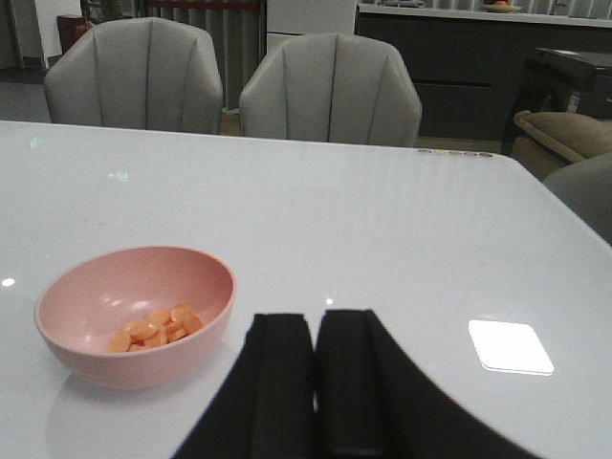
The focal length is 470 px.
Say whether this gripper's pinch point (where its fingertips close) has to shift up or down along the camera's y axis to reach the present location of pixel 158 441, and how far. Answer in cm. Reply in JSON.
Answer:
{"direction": "down", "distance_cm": 10.7}

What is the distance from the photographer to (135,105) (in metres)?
1.355

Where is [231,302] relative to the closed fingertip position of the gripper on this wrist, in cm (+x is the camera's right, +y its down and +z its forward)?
(-5.3, 2.7, 21.1)

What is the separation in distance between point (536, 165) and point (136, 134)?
114.9cm

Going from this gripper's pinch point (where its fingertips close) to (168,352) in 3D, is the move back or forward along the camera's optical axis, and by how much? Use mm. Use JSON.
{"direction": "forward", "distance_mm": 170}

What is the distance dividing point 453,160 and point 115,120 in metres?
0.969

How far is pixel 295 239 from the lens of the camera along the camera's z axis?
1.791 ft

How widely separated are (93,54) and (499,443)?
1450 millimetres

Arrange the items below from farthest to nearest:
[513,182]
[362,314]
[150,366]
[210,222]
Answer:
[513,182]
[210,222]
[150,366]
[362,314]

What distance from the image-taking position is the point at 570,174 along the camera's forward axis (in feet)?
2.364

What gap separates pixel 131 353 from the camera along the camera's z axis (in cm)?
27.9

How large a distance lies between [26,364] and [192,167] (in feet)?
1.437

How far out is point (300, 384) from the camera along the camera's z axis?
0.086 metres

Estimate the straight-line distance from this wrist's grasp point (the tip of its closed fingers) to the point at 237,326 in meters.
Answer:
0.296

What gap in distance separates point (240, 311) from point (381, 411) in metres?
0.350

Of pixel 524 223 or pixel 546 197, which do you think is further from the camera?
pixel 546 197

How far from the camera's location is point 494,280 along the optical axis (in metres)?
0.491

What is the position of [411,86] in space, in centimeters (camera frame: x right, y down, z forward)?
(27.6, -33.6, 120.5)

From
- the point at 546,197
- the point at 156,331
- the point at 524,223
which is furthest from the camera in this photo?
the point at 546,197

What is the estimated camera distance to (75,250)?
1.641ft

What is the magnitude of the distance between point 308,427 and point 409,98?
119.0 cm

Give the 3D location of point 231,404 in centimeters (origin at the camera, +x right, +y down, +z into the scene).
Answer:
(-1.2, 3.1, 7.9)

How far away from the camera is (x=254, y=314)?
41.5cm

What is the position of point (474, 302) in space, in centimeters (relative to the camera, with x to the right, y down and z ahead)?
(16.4, 8.1, 45.3)

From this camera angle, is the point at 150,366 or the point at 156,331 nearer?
the point at 150,366

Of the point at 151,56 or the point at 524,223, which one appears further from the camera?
the point at 151,56

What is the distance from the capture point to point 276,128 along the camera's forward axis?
127.2 centimetres
